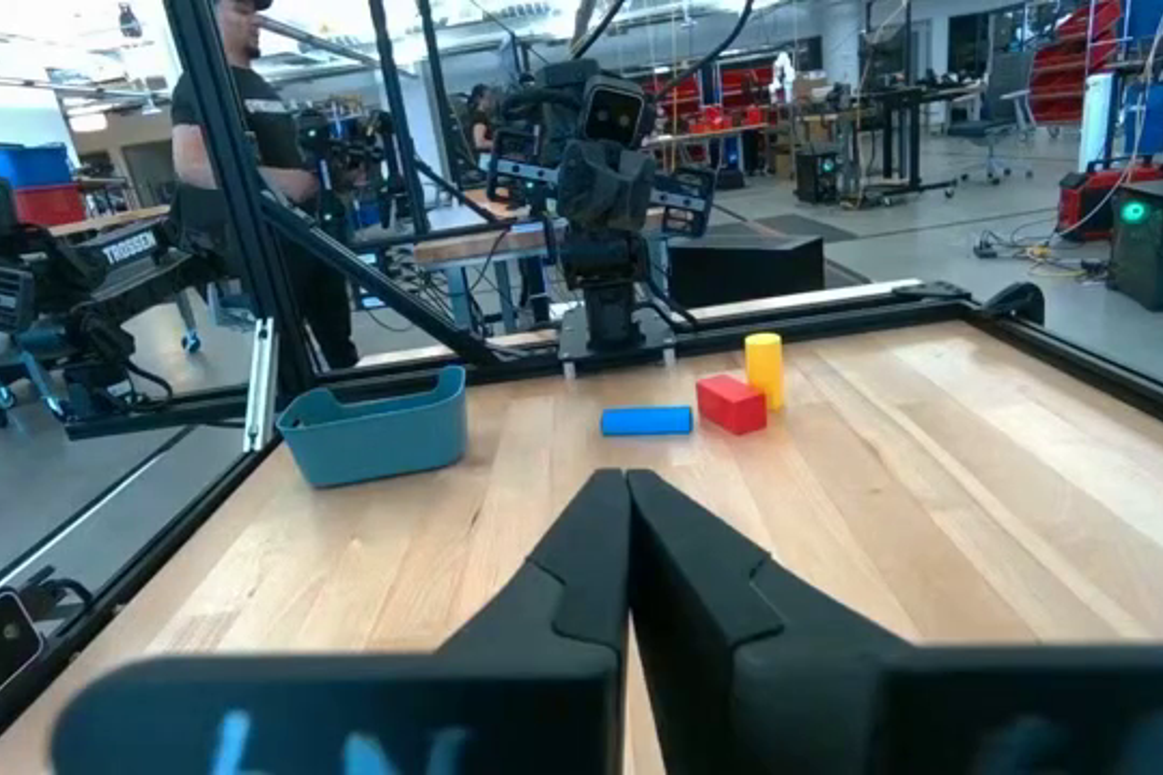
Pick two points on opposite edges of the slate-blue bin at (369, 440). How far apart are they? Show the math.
Actual span: about 14.1 cm
Edge pixels: (290, 443), (467, 413)
Apparent span = sqrt((467 - 290)^2 + (443 - 413)^2) = 180 px
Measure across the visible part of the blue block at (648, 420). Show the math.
Actual span: about 7.6 cm
Edge pixels: (601, 422), (692, 419)
Apparent span = sqrt((692 - 601)^2 + (422 - 419)^2) = 91 px
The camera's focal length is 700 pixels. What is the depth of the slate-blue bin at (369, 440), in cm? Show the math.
Distance from the camera = focal length * actual span / apparent span = 700 * 14.1 / 180 = 54.8 cm
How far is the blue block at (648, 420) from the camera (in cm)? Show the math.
Distance from the camera = focal length * actual span / apparent span = 700 * 7.6 / 91 = 58.5 cm
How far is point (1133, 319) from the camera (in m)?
2.882
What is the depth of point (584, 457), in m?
0.557
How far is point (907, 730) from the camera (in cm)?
3.7
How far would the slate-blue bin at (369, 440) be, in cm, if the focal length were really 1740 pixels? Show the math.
Distance from the camera = focal length * actual span / apparent span = 1740 * 14.1 / 180 = 136.3 cm
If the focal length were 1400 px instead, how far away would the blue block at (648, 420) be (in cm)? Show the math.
Distance from the camera = focal length * actual span / apparent span = 1400 * 7.6 / 91 = 116.9 cm
